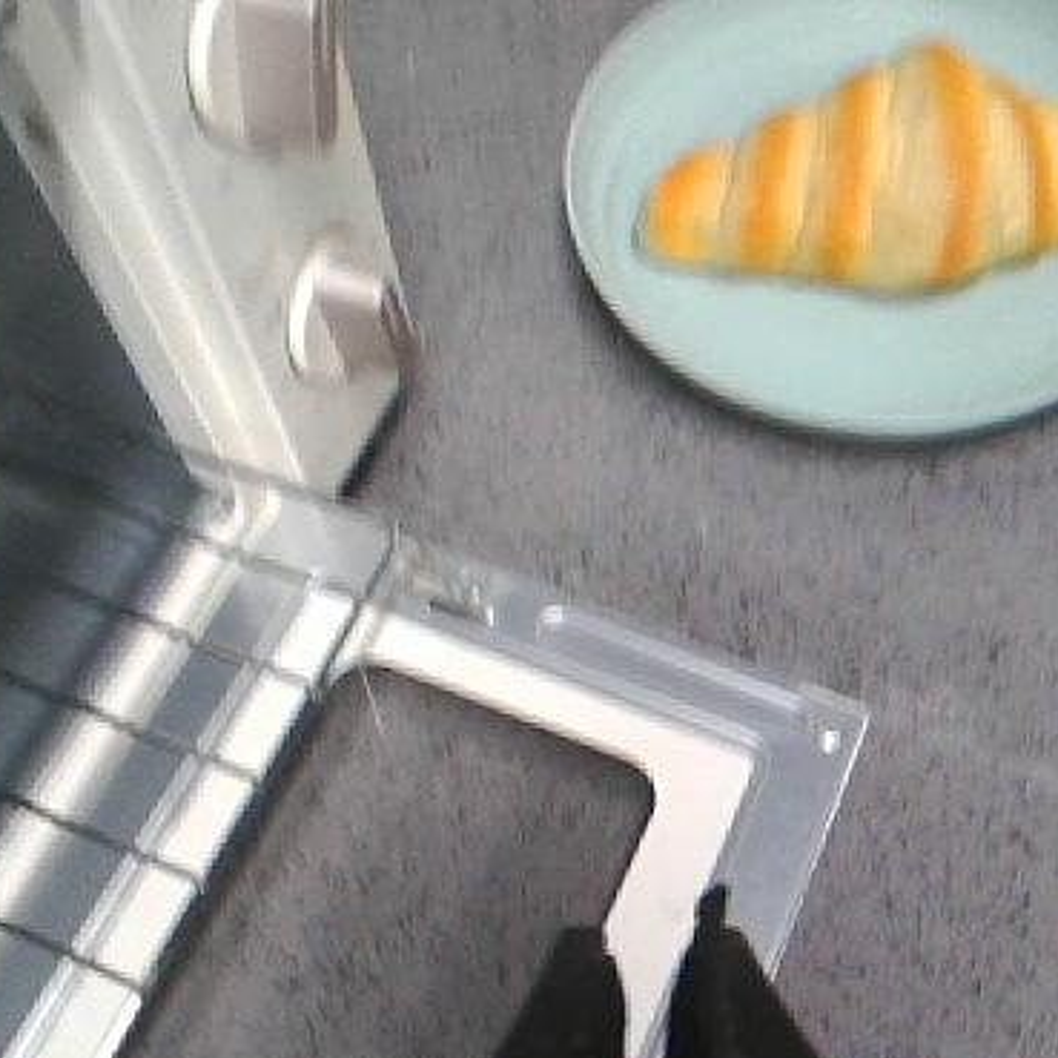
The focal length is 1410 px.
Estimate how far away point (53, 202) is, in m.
0.275
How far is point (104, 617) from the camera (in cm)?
35.4
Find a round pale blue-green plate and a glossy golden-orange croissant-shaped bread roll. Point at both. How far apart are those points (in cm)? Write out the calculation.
Round pale blue-green plate: at (809, 356), depth ≈ 43.5 cm
Glossy golden-orange croissant-shaped bread roll: at (924, 173), depth ≈ 42.0 cm
Gap across the image ≈ 6.0 cm
Depth gap = 43.5 − 42.0 = 1.5 cm
Total distance = √(gap across the image² + depth gap²) = √(6.0² + 1.5²) = 6.2 cm
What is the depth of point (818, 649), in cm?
39.1
